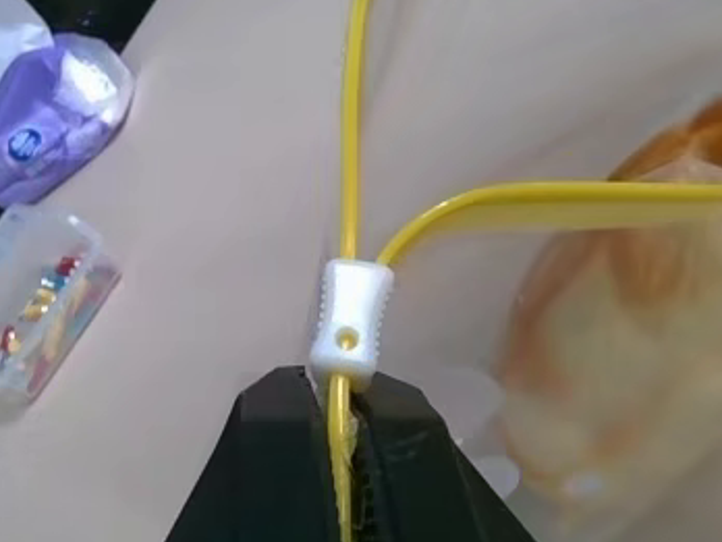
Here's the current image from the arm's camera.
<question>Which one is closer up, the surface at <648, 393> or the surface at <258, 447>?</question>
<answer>surface at <258, 447></answer>
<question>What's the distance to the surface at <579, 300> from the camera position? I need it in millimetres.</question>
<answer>167</answer>
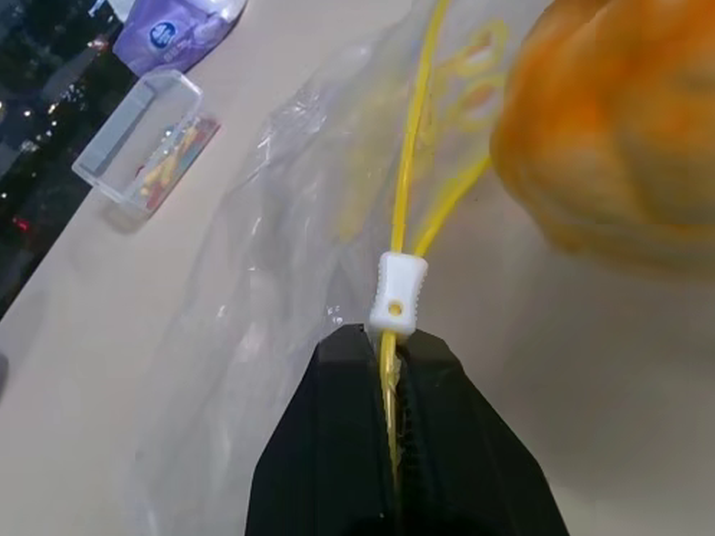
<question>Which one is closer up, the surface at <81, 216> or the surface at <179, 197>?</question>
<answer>surface at <179, 197></answer>
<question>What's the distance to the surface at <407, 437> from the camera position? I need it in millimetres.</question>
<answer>68</answer>
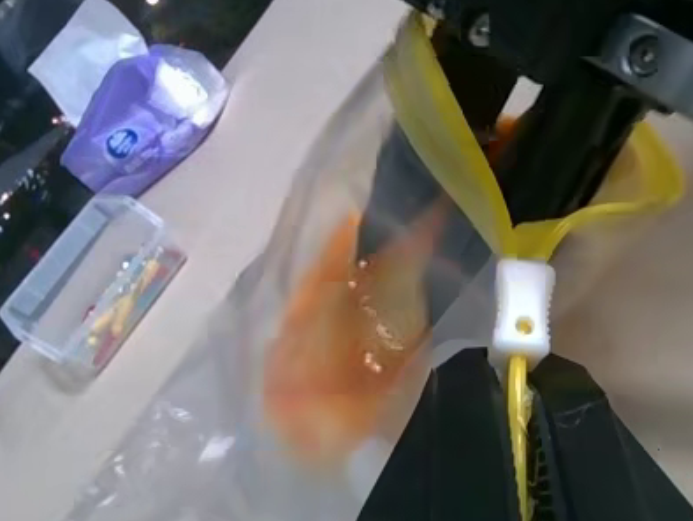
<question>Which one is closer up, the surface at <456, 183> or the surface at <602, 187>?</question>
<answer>surface at <456, 183></answer>
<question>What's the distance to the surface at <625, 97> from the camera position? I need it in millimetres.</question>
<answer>113</answer>
